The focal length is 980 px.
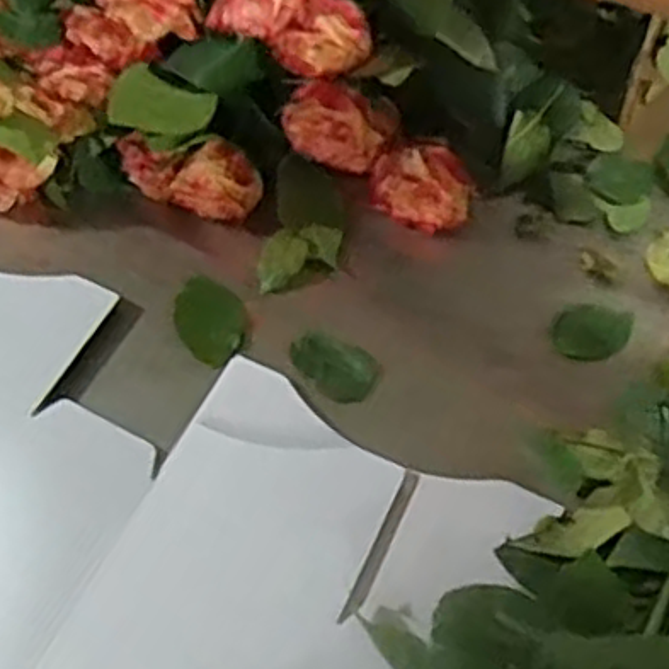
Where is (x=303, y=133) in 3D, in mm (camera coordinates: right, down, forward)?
(-17, -109, 529)

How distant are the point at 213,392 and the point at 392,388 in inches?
3.77

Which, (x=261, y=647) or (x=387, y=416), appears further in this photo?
(x=387, y=416)

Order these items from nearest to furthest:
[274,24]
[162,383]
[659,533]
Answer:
[659,533]
[274,24]
[162,383]

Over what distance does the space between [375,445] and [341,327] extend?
73mm

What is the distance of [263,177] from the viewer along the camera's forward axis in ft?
1.90

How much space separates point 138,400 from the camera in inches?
21.07

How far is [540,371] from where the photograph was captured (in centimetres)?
53.5

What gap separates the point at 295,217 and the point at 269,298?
0.05 metres

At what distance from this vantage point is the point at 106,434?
0.52 m

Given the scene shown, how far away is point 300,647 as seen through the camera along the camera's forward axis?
1.509 ft

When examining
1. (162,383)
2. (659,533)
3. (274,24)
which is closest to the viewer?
(659,533)

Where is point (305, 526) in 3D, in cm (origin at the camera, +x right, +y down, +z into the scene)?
(-1.4, 9.3, 48.9)

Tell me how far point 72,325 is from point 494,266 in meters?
0.24

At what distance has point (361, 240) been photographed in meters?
0.58

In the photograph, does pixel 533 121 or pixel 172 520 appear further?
pixel 533 121

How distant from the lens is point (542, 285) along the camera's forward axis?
0.56 metres

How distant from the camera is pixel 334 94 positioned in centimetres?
51.2

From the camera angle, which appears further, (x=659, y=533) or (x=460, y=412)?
(x=460, y=412)

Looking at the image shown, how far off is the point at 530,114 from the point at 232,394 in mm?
252

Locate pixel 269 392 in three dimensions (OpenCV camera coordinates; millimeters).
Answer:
(-34, 31, 531)

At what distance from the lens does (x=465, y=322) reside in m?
0.55

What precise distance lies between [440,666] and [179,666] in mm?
121
